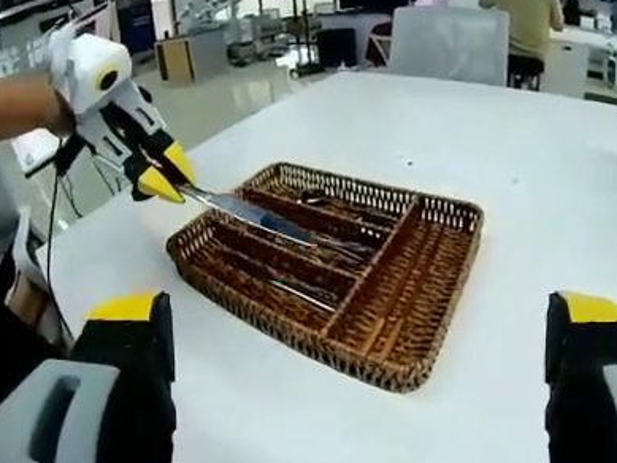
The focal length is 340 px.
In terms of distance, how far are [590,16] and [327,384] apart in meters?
5.61

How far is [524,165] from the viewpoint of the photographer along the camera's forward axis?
529 millimetres

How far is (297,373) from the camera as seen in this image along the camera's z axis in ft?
1.06

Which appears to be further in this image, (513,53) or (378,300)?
(513,53)

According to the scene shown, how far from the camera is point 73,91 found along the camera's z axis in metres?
0.23

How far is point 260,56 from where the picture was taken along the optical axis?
200.22 inches

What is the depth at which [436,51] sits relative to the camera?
99.2cm

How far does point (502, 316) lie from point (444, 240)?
138mm

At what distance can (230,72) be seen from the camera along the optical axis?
4.91 metres

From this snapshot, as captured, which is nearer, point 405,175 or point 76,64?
point 76,64

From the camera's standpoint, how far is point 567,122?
0.63 m

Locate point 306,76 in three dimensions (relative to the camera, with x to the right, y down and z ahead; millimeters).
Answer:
(-53, -2043, 4124)

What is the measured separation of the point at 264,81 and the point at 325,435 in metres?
4.57

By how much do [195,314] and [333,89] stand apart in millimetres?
892

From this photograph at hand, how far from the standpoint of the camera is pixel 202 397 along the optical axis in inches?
12.15

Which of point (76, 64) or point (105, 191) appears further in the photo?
point (105, 191)

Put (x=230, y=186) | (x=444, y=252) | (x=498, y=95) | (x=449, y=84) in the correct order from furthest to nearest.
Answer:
1. (x=449, y=84)
2. (x=498, y=95)
3. (x=230, y=186)
4. (x=444, y=252)

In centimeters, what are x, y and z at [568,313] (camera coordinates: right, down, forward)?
(7.7, 3.1, 7.9)

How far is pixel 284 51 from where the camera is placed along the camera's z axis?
509.7 cm

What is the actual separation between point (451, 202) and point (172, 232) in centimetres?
43.6

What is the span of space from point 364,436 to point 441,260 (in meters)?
0.24

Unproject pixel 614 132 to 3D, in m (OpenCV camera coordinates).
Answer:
(0.766, -0.201, 0.554)

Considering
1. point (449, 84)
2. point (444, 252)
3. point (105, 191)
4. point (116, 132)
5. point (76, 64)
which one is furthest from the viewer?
point (105, 191)
